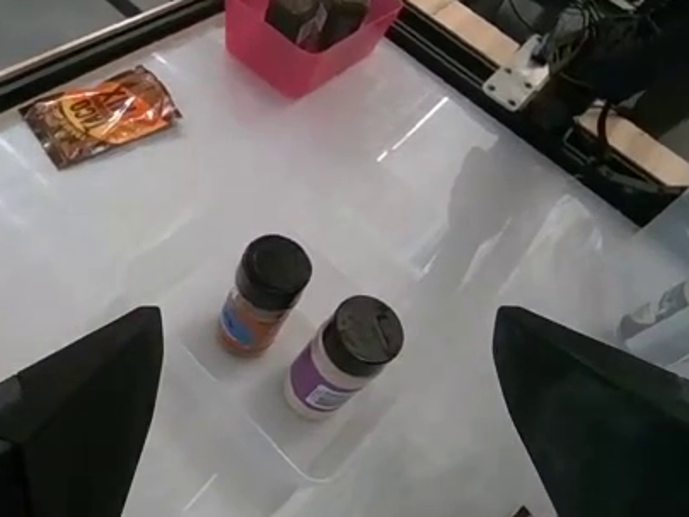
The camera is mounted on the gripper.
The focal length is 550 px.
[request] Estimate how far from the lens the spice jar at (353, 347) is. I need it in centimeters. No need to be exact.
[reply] 32 centimeters
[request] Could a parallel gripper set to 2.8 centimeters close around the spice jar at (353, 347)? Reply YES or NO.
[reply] NO
